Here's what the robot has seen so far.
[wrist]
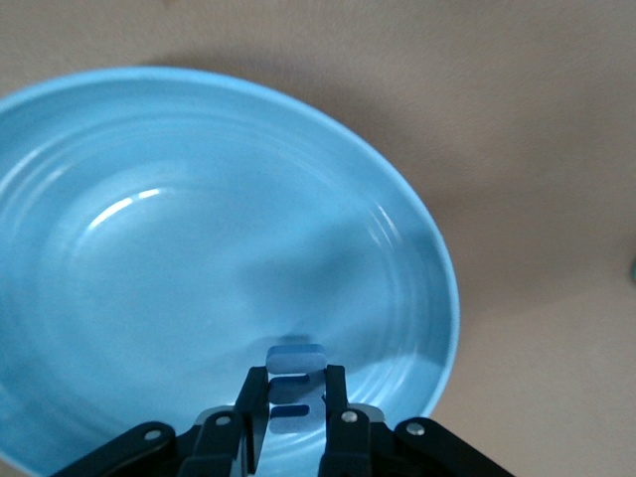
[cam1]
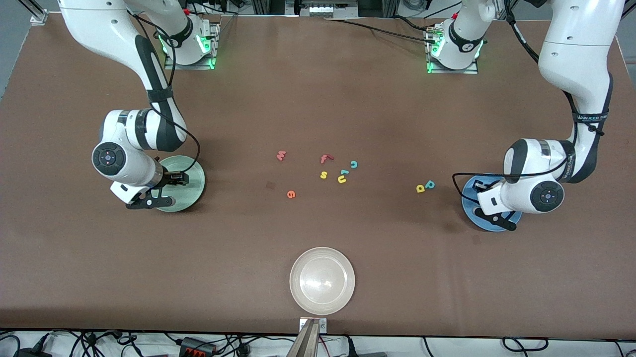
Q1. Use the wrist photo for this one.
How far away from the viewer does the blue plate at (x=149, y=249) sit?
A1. 5.8 in

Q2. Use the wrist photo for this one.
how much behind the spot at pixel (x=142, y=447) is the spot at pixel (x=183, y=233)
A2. 1.7 in

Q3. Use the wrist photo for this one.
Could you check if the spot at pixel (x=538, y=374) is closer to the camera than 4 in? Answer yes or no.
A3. no

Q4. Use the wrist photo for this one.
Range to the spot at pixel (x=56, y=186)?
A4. 5.2 in

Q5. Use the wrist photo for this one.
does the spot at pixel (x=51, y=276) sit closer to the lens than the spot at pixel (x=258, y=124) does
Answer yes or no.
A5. no

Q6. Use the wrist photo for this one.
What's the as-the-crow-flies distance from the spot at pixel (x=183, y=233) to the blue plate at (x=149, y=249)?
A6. 0.6 in

